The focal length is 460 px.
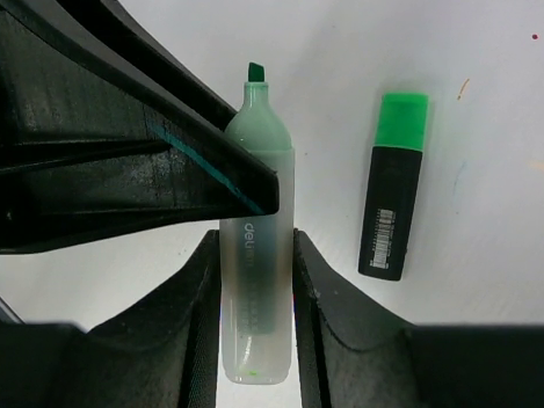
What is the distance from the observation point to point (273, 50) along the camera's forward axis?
0.298 m

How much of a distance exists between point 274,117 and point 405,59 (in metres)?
0.165

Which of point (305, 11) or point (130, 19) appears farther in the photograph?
point (305, 11)

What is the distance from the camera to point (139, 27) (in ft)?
0.466

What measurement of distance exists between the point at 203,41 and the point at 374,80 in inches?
4.99

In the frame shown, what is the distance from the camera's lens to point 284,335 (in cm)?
15.3

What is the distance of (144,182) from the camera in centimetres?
12.3

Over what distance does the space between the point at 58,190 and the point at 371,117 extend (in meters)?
0.196

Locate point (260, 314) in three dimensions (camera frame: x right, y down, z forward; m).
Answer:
(-0.004, 0.035, 0.146)

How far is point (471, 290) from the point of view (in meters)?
0.246

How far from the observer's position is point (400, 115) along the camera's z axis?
25.3 cm

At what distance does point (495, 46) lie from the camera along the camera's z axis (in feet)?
0.821

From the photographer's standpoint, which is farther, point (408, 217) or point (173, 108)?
point (408, 217)

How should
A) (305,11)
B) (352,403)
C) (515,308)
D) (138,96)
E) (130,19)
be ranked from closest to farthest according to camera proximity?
(352,403) < (138,96) < (130,19) < (515,308) < (305,11)

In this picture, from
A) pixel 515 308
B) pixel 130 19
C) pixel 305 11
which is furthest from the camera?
pixel 305 11

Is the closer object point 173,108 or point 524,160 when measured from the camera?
point 173,108

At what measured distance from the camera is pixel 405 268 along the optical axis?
0.258 m

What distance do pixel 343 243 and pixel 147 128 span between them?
17.8 cm

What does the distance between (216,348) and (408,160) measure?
0.172 m

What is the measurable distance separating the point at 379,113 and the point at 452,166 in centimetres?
5.1

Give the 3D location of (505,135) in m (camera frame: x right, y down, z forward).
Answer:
(0.127, -0.038, 0.245)

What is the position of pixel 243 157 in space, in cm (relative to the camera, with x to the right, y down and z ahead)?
(-0.8, -1.3, 12.1)

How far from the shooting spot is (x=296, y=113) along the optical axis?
289 millimetres
